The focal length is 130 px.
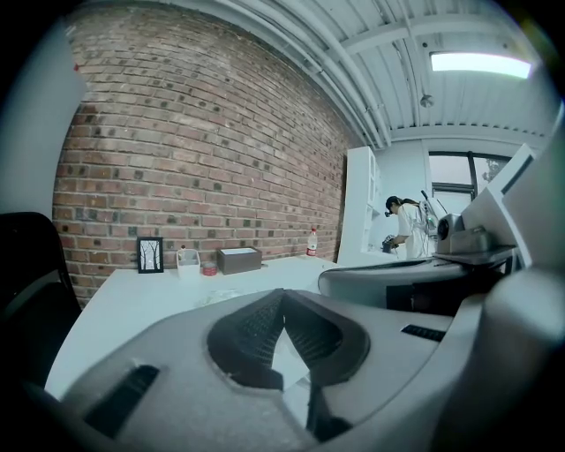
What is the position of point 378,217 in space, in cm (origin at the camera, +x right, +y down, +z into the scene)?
(162.2, -11.5, 197.5)

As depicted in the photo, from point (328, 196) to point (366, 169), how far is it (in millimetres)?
516

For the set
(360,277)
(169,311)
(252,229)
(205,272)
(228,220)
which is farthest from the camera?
(252,229)

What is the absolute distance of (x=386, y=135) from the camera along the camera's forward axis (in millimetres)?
1539

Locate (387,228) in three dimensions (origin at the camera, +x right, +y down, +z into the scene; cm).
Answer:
(173.2, 6.3, 185.8)

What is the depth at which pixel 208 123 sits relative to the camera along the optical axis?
1.674 feet

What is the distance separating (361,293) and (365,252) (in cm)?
139.0

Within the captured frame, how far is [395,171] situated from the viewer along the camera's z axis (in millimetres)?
1825

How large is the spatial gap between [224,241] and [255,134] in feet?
2.062

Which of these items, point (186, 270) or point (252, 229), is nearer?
point (186, 270)

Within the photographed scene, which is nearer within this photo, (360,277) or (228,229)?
(360,277)

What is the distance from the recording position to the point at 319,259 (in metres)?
0.948

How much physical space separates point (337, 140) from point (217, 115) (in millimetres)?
1282

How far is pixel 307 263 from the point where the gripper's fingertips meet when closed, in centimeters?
76.6

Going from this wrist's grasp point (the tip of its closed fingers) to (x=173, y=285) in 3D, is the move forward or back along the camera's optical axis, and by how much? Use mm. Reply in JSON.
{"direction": "forward", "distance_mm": 268}

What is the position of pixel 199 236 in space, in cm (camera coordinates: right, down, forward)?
(-38.8, 5.6, 57.0)

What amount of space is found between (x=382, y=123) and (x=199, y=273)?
250.6 centimetres

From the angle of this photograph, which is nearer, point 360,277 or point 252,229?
point 360,277

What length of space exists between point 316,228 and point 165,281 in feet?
3.585

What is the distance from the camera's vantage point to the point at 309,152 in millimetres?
999

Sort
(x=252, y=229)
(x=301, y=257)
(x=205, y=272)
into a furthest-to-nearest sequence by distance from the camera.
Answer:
1. (x=301, y=257)
2. (x=252, y=229)
3. (x=205, y=272)

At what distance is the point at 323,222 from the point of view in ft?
4.041

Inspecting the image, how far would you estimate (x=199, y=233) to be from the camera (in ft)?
1.868

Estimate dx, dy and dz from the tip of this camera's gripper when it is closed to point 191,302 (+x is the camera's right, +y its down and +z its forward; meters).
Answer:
(-0.285, 0.184, 0.215)

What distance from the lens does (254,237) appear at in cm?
76.9

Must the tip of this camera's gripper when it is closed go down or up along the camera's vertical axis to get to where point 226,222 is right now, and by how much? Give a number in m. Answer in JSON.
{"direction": "up", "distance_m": 0.061}

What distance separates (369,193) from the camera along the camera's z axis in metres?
1.212
